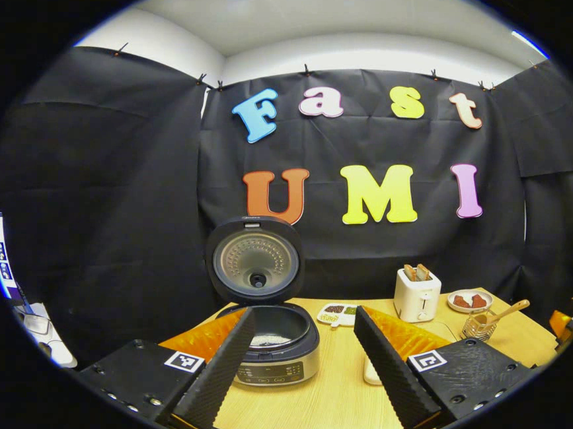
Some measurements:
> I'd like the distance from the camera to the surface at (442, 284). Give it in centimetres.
70
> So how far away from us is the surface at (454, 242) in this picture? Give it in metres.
0.69
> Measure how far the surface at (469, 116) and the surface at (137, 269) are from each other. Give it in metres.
1.68
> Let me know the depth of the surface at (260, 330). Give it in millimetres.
431
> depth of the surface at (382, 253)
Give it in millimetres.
814
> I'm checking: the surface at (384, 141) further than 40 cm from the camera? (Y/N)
Y
